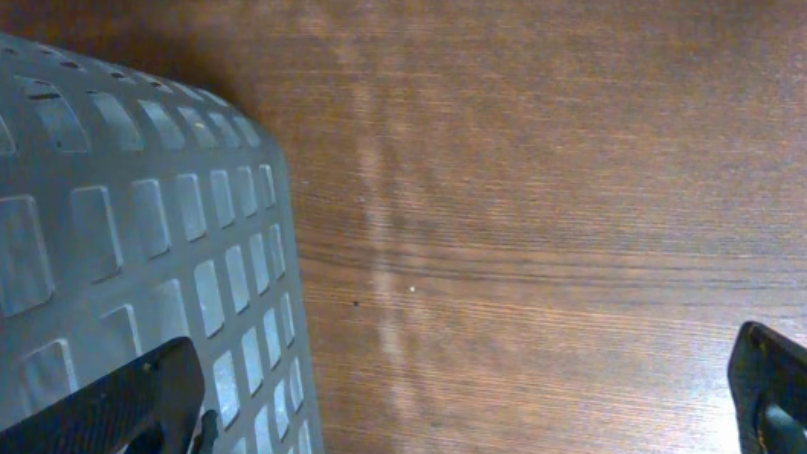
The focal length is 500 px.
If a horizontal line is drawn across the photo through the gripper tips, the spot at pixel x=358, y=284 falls above it.
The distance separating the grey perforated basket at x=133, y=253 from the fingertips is 11.0 centimeters.
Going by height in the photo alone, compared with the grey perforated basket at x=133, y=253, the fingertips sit lower.
